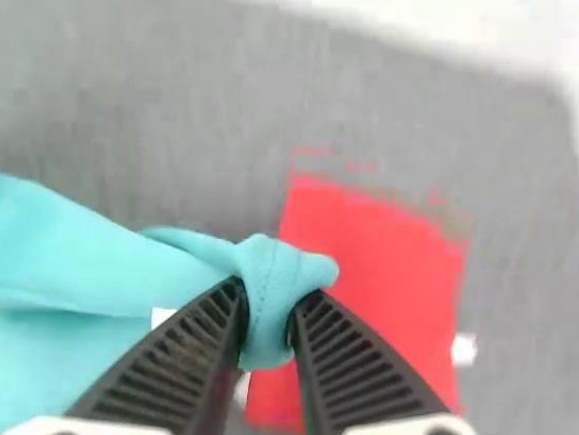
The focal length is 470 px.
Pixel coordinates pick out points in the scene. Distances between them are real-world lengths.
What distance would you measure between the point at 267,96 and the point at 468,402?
0.312 m

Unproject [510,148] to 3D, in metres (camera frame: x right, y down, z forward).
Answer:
(0.239, -0.074, 0.501)

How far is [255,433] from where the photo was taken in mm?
325

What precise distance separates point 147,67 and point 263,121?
110 mm

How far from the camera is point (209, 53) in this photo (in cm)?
43.8

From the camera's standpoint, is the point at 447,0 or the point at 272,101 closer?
the point at 272,101

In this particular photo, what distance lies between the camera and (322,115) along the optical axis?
44.7 cm

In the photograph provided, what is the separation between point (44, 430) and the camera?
0.239 ft

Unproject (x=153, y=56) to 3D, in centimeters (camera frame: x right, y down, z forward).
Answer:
(-12.0, -14.2, 41.9)

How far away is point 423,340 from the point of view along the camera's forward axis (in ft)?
1.066

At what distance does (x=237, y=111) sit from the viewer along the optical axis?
422 mm

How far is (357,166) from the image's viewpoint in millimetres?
436

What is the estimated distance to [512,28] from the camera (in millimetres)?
525

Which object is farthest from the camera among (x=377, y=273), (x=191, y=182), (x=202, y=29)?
(x=202, y=29)

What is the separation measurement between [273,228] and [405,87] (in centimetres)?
23.0

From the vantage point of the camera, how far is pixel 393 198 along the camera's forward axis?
1.422 ft

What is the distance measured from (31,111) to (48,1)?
0.113 m

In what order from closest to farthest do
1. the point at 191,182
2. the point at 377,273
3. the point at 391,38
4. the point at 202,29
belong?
the point at 377,273 < the point at 191,182 < the point at 202,29 < the point at 391,38

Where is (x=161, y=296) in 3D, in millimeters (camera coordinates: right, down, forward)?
(-40, 25, 150)

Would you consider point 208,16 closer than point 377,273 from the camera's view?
No

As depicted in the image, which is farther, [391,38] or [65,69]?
[391,38]

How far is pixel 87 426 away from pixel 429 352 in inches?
11.37

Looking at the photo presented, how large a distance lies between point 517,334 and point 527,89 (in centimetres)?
30.6
